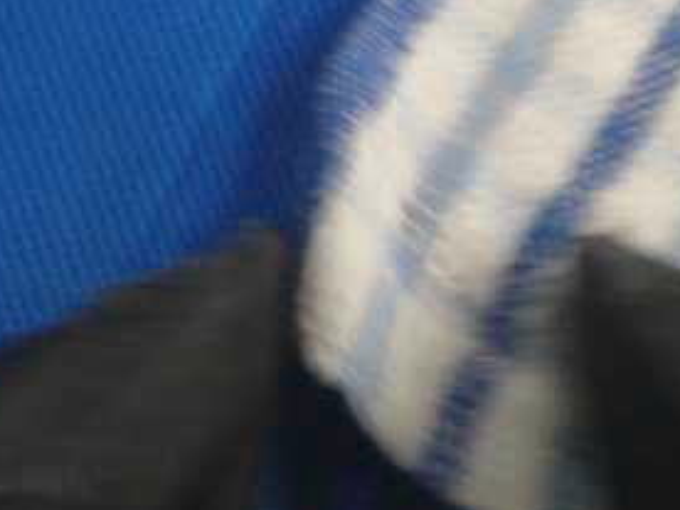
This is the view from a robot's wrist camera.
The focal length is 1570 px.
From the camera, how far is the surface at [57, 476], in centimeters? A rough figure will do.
10 cm

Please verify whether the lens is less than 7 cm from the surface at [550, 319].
No

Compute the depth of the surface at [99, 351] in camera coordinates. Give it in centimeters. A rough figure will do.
12 cm

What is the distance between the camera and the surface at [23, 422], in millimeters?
105 mm

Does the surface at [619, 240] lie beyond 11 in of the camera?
No

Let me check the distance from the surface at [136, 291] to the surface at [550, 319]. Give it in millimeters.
45 mm

